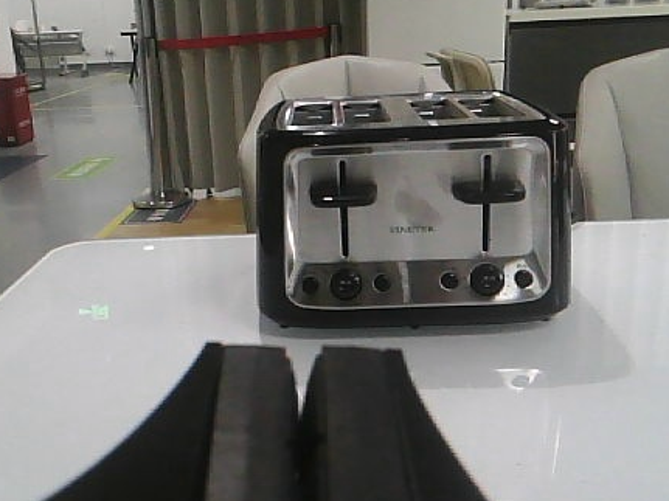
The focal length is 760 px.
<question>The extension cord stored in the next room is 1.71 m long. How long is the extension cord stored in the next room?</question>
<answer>The extension cord is 1.71 m long.</answer>
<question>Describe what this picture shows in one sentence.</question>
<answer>A black and silver four-slot toaster sits on a glossy white table, with dark gripper fingers in the foreground and pale chairs and a curtain behind it.</answer>
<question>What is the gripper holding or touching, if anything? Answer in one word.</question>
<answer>Nothing</answer>
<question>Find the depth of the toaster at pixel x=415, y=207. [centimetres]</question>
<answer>62.0 cm</answer>
